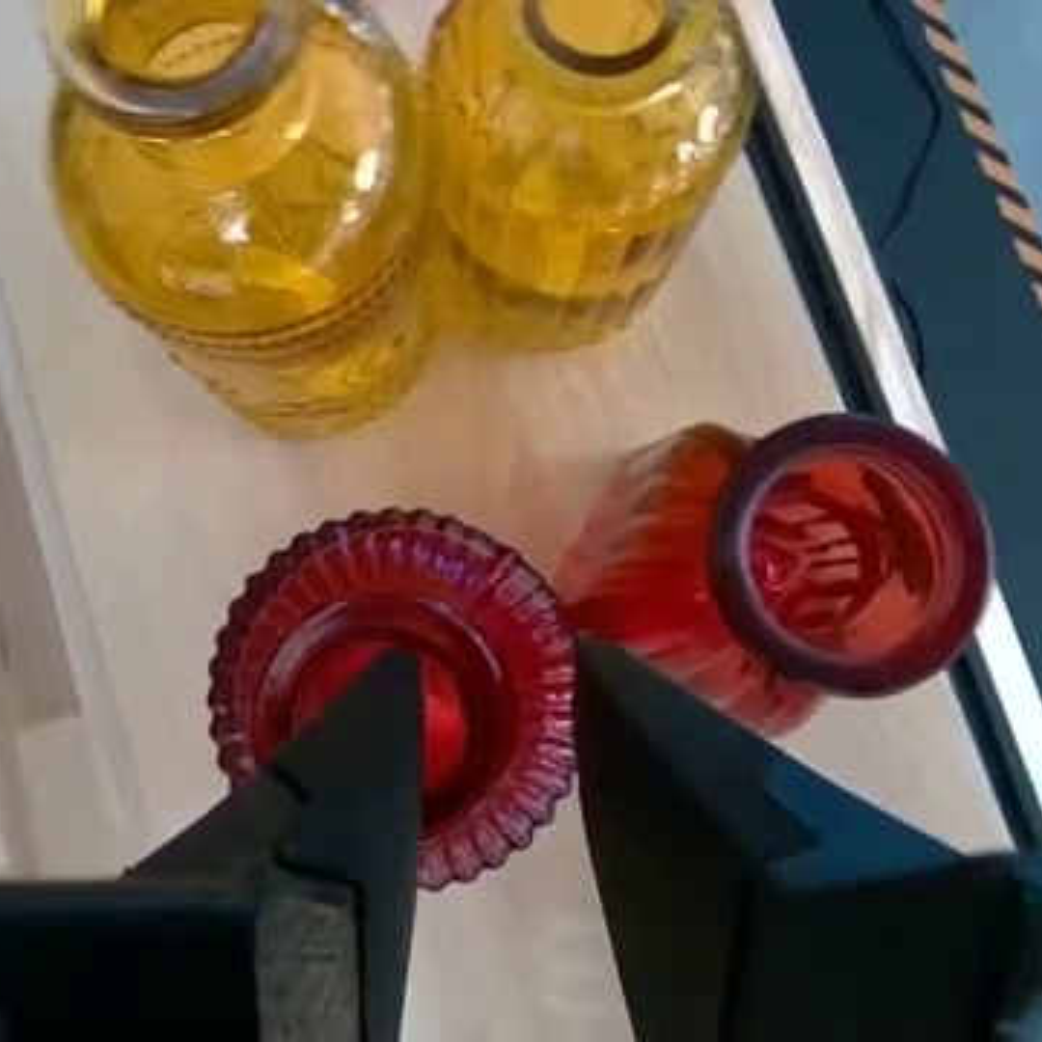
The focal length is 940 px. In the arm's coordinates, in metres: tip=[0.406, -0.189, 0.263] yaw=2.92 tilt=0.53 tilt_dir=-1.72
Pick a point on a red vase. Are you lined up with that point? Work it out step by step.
Red vase: at (730, 539)
Going straight down, the gripper lands at: (501, 684)
Error right in the picture: about 0.032 m
Error up in the picture: about 0.019 m
Picture right, in the arm's axes = (cos(yaw), sin(yaw)) = (cos(2.92), sin(2.92)) = (-0.976, 0.220)
Picture up, in the arm's axes = (-sin(yaw), cos(yaw)) = (-0.220, -0.976)
Move = error right * picture right + error up * picture up = 0.032 * (-0.976, 0.220) + 0.019 * (-0.220, -0.976) = (-0.035, -0.012) m
New position = tip + move = (0.406, -0.189) + (-0.035, -0.012) = (0.371, -0.201) m
Distance to move = sqrt((-0.035)^2 + (-0.012)^2) = 0.037 m
Lined up (within 0.02 m)? 0.037 >= 0.02, so no
